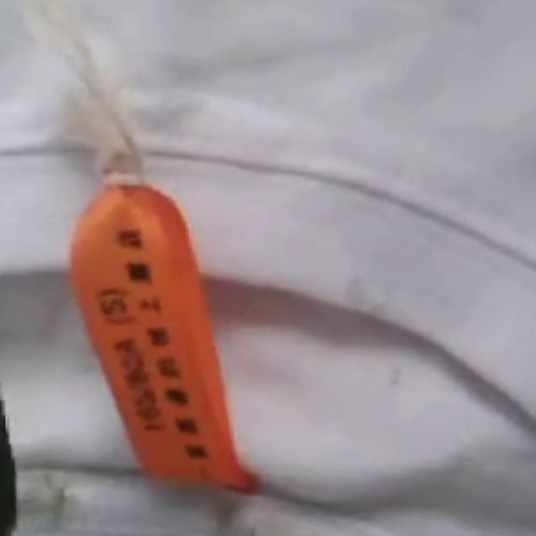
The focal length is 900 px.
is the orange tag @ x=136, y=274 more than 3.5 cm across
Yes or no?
No
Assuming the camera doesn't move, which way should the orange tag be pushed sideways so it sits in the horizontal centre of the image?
Right
